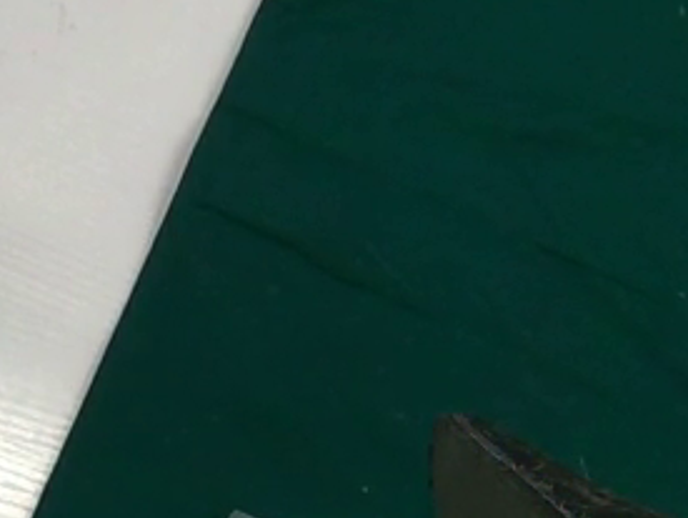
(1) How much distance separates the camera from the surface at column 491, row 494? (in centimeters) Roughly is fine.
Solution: 12 centimeters
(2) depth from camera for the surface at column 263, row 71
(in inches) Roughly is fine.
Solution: 18 inches
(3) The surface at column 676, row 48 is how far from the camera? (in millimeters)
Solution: 535 millimeters
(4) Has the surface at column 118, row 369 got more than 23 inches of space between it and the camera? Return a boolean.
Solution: False
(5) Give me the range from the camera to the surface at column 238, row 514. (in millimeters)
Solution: 380 millimeters
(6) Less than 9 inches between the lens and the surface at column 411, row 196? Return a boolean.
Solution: False
